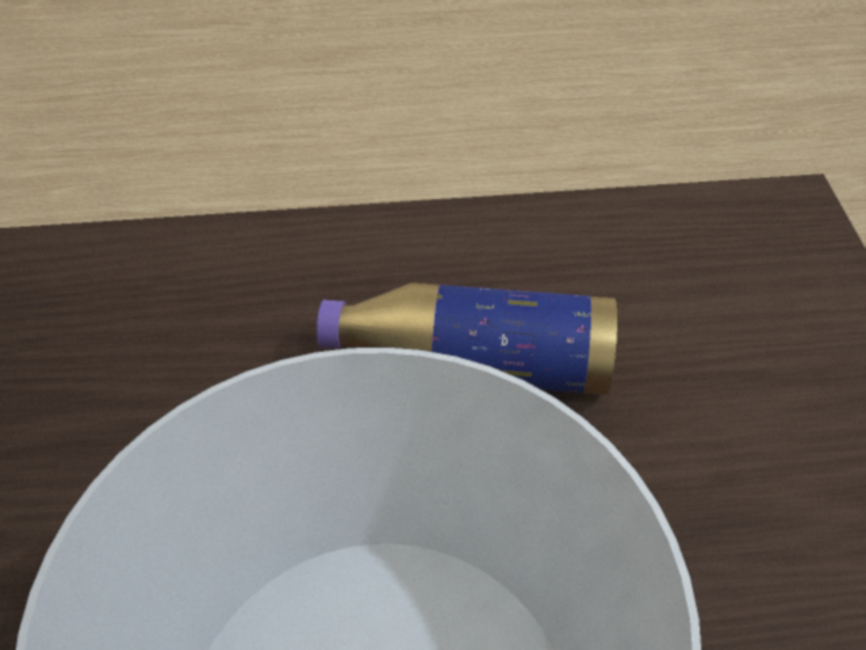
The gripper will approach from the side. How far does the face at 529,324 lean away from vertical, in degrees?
about 68 degrees
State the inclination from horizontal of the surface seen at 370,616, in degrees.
about 0 degrees
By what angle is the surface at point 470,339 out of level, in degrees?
about 45 degrees
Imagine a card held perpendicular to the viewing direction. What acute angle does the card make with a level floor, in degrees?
about 41 degrees
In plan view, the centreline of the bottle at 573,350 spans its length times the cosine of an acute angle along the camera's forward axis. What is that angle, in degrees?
about 83 degrees
